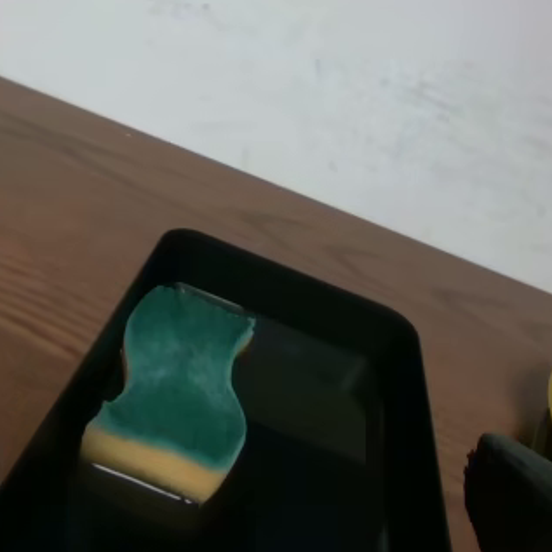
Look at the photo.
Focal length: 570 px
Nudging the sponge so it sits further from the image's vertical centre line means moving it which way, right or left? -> left
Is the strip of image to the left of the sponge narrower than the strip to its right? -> yes
